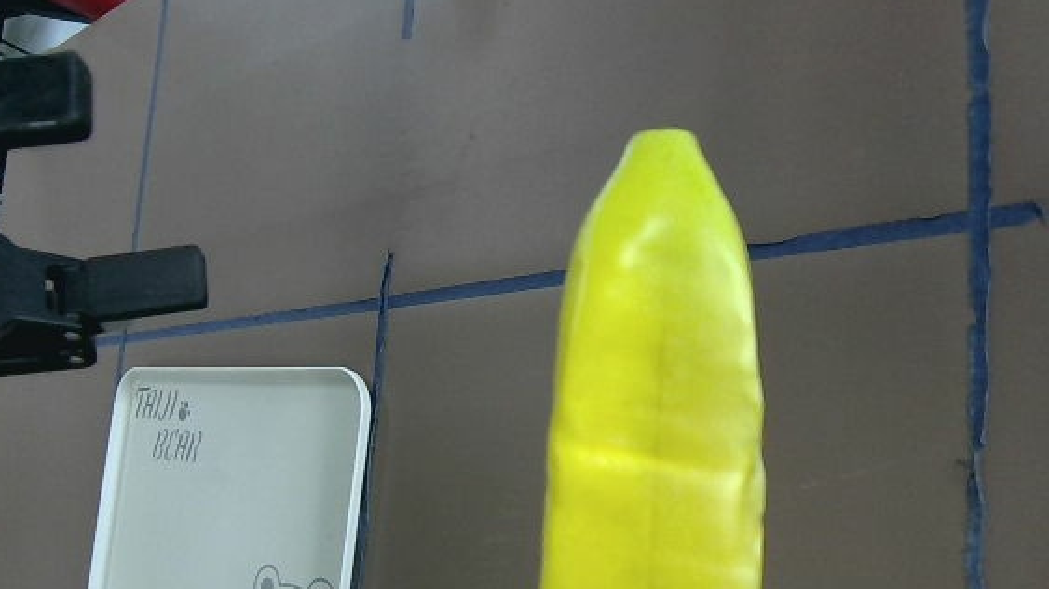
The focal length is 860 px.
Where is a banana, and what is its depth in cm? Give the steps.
Position in the image: (653, 509)
Opposite edges: (549, 490), (763, 503)
Size in the image = sqrt((763 - 549)^2 + (503 - 490)^2) = 214 px
True size ≈ 2.6 cm
Depth = focal length * true size / size in the image = 860 * 2.6 / 214 = 10.4 cm
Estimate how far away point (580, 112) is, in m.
0.539
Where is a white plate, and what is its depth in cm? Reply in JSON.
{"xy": [231, 491], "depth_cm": 72.1}
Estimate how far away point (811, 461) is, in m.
0.418
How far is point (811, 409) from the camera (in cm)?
42.1
